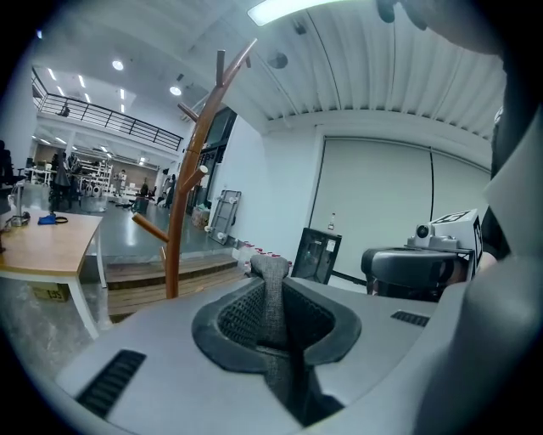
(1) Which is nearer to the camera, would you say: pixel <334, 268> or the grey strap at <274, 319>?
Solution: The grey strap at <274, 319> is nearer.
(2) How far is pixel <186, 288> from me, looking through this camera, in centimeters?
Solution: Somewhere near 117.8 cm.
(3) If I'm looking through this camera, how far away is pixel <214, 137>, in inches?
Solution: About 146.6 in.
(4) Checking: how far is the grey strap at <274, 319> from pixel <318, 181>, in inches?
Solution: Best guess: 84.1 in.
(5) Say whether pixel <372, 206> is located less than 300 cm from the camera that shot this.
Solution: Yes
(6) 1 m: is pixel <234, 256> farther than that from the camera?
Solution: Yes
